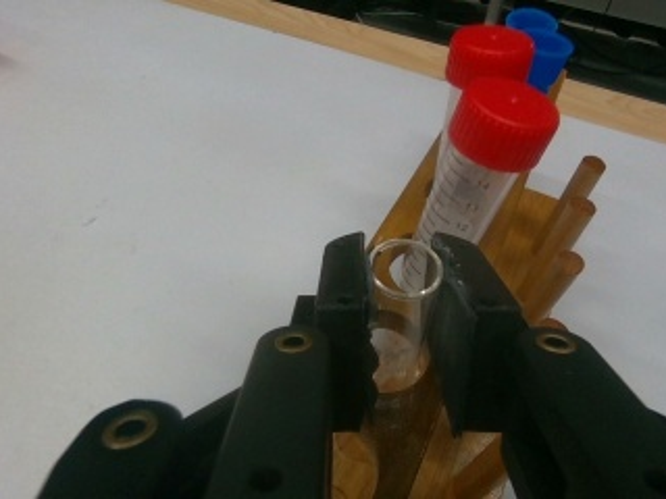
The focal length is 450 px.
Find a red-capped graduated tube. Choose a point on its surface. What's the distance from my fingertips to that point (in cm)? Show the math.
Where the fingertips would meet: pixel (388, 275), depth ≈ 11.2 cm
Red-capped graduated tube: pixel (504, 119), depth ≈ 8.7 cm
Ahead = object depth - fingertip depth = 8.7 - 11.2 = -2.5 cm
Right of the fingertips ≈ 2.0 cm
Down from the fingertips ≈ -3.2 cm
Distance = √(ahead² + right² + down²) = √((-2.5)² + 2.0² + (-3.2)²) = 4.5 cm
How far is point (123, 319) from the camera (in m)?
0.206
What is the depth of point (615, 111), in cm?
37.4
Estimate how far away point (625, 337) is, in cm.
21.1
